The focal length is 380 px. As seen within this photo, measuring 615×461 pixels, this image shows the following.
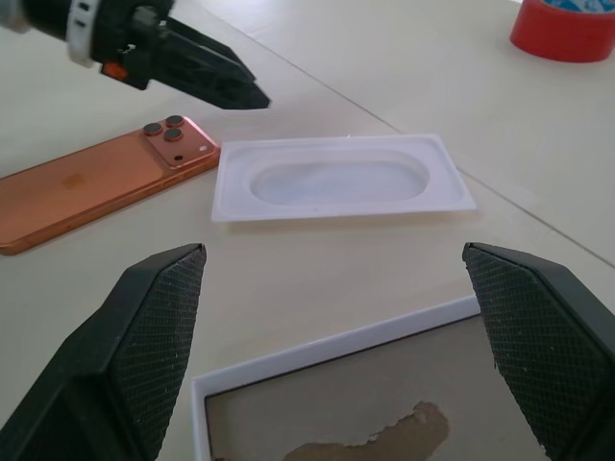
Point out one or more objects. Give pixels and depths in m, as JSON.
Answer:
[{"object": "phone", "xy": [86, 186], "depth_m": 0.264}]

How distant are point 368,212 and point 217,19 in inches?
16.02

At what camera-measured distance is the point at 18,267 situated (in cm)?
23.4

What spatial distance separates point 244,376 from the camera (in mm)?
176

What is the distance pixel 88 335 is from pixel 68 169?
0.264 meters

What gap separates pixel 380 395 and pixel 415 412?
0.017 meters

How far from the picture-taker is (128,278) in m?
0.073

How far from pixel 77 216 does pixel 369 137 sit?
0.739 ft

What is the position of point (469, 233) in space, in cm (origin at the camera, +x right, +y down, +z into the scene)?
(10.8, 0.2, 24.4)

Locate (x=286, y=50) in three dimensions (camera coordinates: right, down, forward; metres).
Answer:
(-0.018, -0.212, 0.444)

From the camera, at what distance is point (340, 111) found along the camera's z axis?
1.142ft

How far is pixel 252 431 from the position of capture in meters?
0.163

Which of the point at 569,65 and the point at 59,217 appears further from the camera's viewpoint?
the point at 569,65

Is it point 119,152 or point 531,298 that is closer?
point 531,298

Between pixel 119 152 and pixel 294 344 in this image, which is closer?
pixel 294 344

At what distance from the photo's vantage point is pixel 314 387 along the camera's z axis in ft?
0.574

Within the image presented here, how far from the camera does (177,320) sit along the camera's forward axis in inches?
3.11

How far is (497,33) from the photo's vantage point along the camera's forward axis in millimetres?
472
